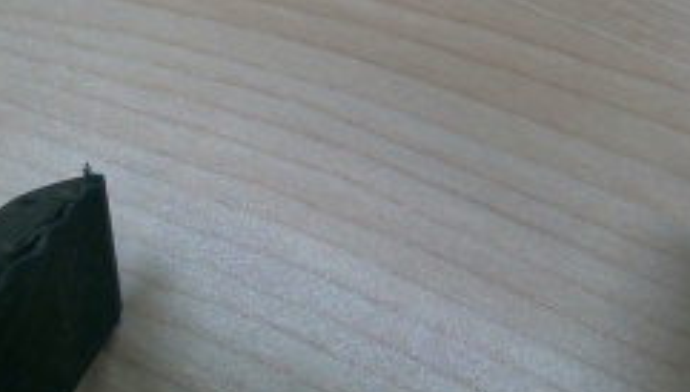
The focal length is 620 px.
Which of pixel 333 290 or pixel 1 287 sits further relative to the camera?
pixel 333 290

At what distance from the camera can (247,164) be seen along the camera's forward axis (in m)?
0.106

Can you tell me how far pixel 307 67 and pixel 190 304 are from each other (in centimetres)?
4.7

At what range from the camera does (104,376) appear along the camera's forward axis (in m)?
0.093

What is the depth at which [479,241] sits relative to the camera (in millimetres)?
99

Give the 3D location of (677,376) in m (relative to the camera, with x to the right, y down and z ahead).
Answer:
(0.048, 0.026, 0.090)

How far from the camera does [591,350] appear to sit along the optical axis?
0.302 feet

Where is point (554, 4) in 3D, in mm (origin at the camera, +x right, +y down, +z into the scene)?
(41, -38, 118)

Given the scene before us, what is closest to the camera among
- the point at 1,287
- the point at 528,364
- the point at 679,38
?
the point at 1,287

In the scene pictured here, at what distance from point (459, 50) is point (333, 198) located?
1.49 inches

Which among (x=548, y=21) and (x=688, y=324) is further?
(x=548, y=21)

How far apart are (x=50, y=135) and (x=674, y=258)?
0.349 ft

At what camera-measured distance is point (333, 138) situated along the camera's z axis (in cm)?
10.8

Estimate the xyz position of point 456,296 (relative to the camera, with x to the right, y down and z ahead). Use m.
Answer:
(0.017, 0.015, 0.096)

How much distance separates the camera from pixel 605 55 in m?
0.113

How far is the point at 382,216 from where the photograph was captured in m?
0.101

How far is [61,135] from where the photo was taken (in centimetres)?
10.9

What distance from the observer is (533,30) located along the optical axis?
0.381 ft

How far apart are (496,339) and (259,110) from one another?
5.5 cm

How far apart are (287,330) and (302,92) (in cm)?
4.2

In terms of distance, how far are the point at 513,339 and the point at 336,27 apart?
0.212 ft

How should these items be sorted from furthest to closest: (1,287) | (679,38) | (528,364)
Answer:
(679,38) > (528,364) > (1,287)

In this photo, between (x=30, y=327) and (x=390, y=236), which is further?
(x=390, y=236)
